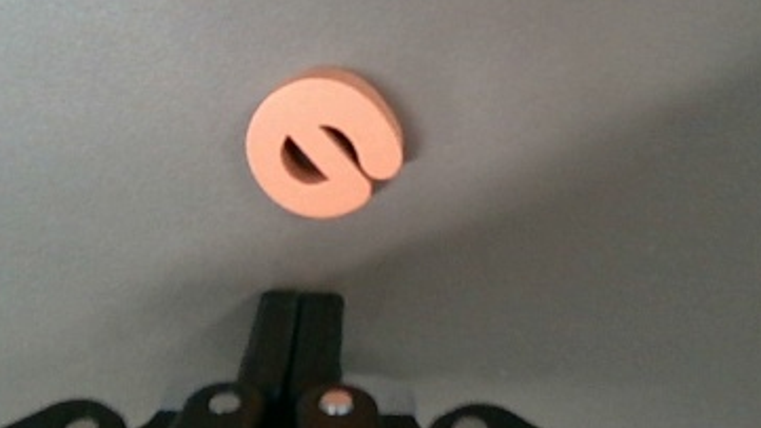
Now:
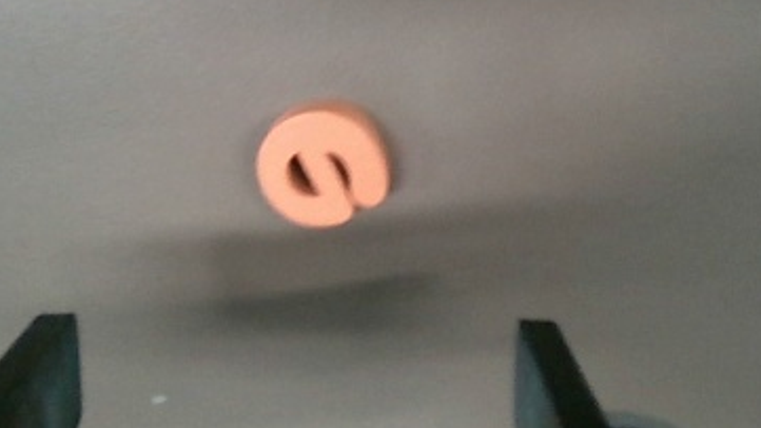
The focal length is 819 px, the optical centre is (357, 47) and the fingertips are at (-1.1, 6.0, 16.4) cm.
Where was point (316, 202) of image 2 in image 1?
[324, 187]
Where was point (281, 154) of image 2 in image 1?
[272, 137]
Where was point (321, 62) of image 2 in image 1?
[314, 35]
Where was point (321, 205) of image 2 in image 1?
[330, 190]
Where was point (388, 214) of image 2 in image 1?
[415, 185]
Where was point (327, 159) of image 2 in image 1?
[326, 133]
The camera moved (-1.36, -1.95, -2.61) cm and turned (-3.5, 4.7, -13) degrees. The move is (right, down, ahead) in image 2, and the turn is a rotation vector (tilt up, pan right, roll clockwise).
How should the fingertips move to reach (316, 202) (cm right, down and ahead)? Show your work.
In image 1: (324, 187)
Lens distortion: small
With the camera's turn undone = (324, 187) rotated by (3.5, -4.7, 13) degrees = (232, 119)
Shift in x = 232 - 316 = -84 px
Pixels from centre = 232 - 357 = -125 px
Depth = (focal length * move right - pixels from centre * move ahead) / shift = (819 * (-1.36) - (-125) * (-2.61)) / (-84) = (-1113.84 - 326.25) / (-84) = -1440.09 / (-84) = 17.1 cm
Right of the camera = (x - centre x) * depth / focal length = (316 - 357) * 17.1 / 819 = -0.9 cm
Down from the camera = (y - centre y) * depth / focal length = (202 - 47) * 17.1 / 819 = 3.2 cm
From the fingertips = (right, down, depth) - fingertips = (-0.9, 3.2, 17.1) - (-1.1, 6.0, 16.4) = (0.2, -2.8, 0.7) cm
Between the fingers? no
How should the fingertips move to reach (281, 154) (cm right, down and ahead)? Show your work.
In image 1: (272, 137)
Lens distortion: small
With the camera's turn undone = (272, 137) rotated by (3.5, -4.7, 13) degrees = (192, 59)
Shift in y = 59 - 154 = -95 px
Pixels from centre = 59 - 47 = 12 px
Depth = (focal length * move down - pixels from centre * move ahead) / shift = (819 * (-1.95) - 12 * (-2.61)) / (-95) = (-1597.05 - (-31.32)) / (-95) = -1565.73 / (-95) = 16.5 cm
Right of the camera = (x - centre x) * depth / focal length = (281 - 357) * 16.5 / 819 = -1.5 cm
Down from the camera = (y - centre y) * depth / focal length = (154 - 47) * 16.5 / 819 = 2.2 cm
From the fingertips = (right, down, depth) - fingertips = (-1.5, 2.2, 16.5) - (-1.1, 6.0, 16.4) = (-0.4, -3.8, 0.1) cm
Between the fingers? no
